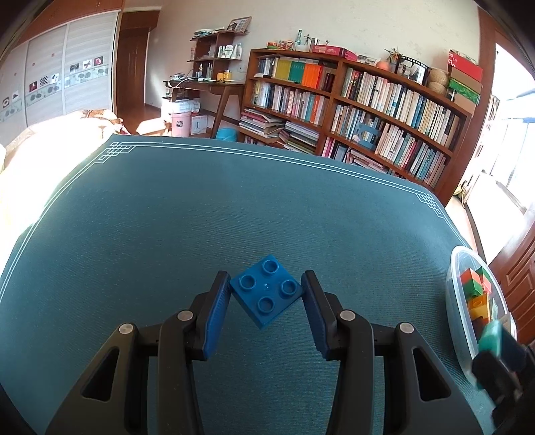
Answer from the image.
Operator: The teal table cloth near x=201, y=201 is where the tall bookcase has to end up. Which way does it move, left or right?
A) right B) left
Robot: B) left
Operator: Which direction, right or left, would a robot push the blue four-stud brick near x=266, y=294 to get it to the tall bookcase?
A) left B) right
Robot: B) right
Operator: With respect to the picture, does the tall bookcase head down or up to reach the teal table cloth near x=201, y=201?
A) down B) up
Robot: A) down
Operator: When the teal table cloth near x=201, y=201 is moved over to the tall bookcase, does it end up farther from the camera or closer to it?
A) farther B) closer
Robot: A) farther
Operator: Is the width of the blue four-stud brick near x=266, y=294 under 0.066 m?
A) Yes B) No
Robot: A) Yes
